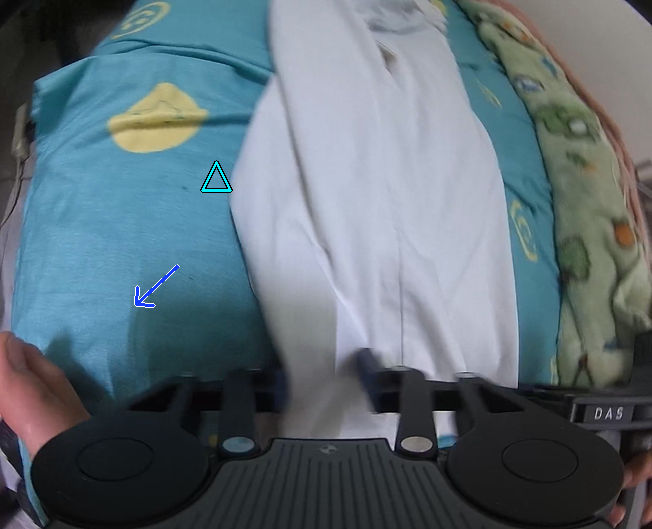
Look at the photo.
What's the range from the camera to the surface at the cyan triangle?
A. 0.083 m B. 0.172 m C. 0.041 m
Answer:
B
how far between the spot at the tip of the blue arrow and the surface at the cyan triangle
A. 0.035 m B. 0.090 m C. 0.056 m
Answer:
B
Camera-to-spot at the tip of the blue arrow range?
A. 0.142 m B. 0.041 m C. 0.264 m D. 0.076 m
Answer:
A
